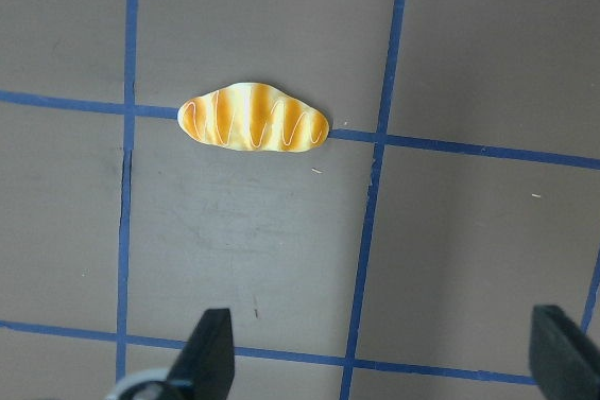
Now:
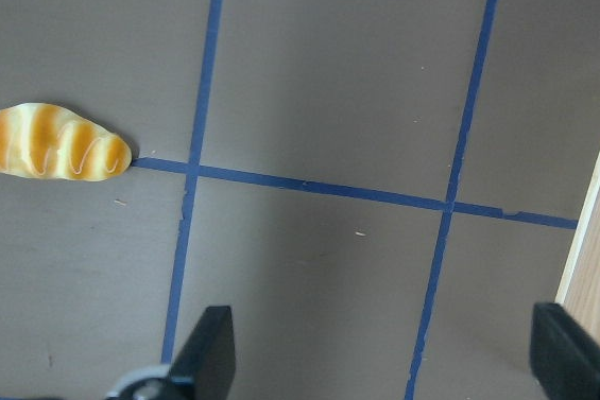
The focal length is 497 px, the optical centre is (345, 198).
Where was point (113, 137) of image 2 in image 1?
[314, 111]
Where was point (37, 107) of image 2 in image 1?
[252, 86]
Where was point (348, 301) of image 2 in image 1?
[522, 260]
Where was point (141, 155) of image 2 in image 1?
[335, 127]
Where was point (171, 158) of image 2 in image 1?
[361, 129]
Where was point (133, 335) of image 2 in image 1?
[326, 291]
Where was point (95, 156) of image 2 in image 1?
[302, 129]
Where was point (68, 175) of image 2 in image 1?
[279, 147]
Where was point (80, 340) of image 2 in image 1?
[280, 294]
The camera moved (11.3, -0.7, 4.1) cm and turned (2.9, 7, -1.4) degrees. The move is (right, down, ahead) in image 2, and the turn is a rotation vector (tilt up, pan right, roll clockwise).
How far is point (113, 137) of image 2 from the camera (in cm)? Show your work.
In image 1: (314, 111)
Lens distortion: small
Corrected for the turn = (314, 111) rotated by (-2.9, -7, 1.4) degrees = (255, 134)
Disparity in x = 255 - 113 = 142 px
Pixels from centre = 255 - 345 = -90 px
Depth = (focal length * move right - pixels from centre * move ahead) / disparity = (497 * 11.3 - (-90) * 4.1) / 142 = (5616.1 - (-369)) / 142 = 5985.1 / 142 = 42.1 cm
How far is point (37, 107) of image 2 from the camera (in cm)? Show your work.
In image 1: (252, 86)
Lens distortion: small
Corrected for the turn = (252, 86) rotated by (-2.9, -7, 1.4) degrees = (191, 106)
Disparity in x = 191 - 37 = 154 px
Pixels from centre = 191 - 345 = -154 px
Depth = (focal length * move right - pixels from centre * move ahead) / disparity = (497 * 11.3 - (-154) * 4.1) / 154 = (5616.1 - (-631.4)) / 154 = 6247.5 / 154 = 40.6 cm
